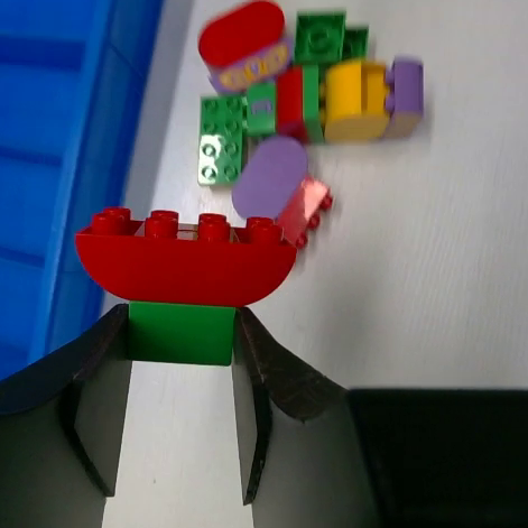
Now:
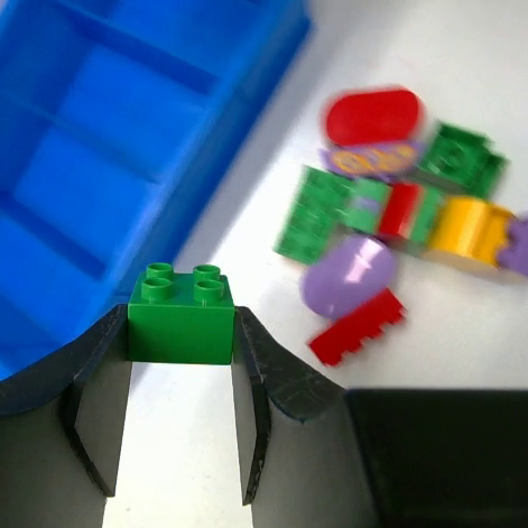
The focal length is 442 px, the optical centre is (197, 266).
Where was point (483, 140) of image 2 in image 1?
[343, 17]
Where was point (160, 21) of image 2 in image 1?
[26, 19]
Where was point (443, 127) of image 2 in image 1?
[300, 18]
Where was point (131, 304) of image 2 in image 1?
on the gripper
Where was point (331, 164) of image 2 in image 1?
[219, 86]
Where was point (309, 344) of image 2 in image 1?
hidden
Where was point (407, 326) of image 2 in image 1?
[340, 207]
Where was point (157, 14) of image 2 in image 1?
[21, 13]
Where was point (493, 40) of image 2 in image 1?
out of view
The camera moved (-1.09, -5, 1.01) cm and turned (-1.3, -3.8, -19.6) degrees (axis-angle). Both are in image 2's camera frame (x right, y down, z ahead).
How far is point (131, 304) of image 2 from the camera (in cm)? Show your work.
Same point in image 1: it moves with the camera, so can't triangulate
Estimated depth: about 13.1 cm
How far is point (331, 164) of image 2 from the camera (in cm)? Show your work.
Same point in image 1: (219, 86)
Lens distortion: small
With the camera's turn undone = (219, 86) rotated by (1.3, 3.8, 19.6) degrees = (310, 96)
Shift in y = 96 - 164 = -68 px
Pixels from centre = 96 - 266 = -170 px
Depth = (focal length * move down - pixels from centre * move ahead) / shift = (442 * (-5) - (-170) * 1.01) / (-68) = (-2210 - (-171.7)) / (-68) = -2038.3 / (-68) = 30.0 cm
